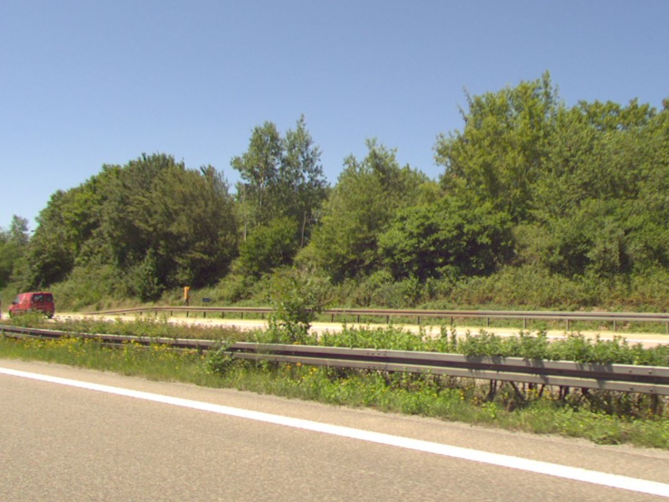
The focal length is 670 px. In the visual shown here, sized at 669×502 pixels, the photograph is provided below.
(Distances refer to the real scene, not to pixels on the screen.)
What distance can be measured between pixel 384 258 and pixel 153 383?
99.7 feet

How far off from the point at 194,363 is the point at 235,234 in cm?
4306

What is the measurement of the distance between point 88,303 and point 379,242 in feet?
112

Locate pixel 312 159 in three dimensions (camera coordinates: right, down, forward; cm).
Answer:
(-173, -742, 5749)

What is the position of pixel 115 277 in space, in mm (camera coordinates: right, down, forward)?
(-19669, 2387, 62324)

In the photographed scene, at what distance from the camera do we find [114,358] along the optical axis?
14.4 m

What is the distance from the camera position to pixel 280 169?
5552 cm

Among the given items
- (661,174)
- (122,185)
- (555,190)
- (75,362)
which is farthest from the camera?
(122,185)

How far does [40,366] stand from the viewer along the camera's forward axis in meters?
15.3

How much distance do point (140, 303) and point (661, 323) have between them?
147 feet

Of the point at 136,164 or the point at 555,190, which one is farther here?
the point at 136,164

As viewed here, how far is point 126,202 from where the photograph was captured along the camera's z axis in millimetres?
59765

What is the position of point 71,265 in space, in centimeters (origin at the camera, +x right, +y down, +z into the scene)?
(-2679, 151, 7109)

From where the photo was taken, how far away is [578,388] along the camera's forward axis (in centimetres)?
772

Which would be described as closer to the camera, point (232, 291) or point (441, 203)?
point (441, 203)

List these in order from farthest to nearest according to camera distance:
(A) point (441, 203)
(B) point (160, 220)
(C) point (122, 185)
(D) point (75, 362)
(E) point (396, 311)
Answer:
(C) point (122, 185) > (B) point (160, 220) > (A) point (441, 203) > (E) point (396, 311) > (D) point (75, 362)

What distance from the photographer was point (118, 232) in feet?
197

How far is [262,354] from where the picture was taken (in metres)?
11.4

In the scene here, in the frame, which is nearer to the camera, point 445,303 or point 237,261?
point 445,303

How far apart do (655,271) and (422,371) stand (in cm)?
2457

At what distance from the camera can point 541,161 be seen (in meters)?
41.9

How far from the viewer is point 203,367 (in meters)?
12.2

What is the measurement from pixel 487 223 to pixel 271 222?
2347 cm
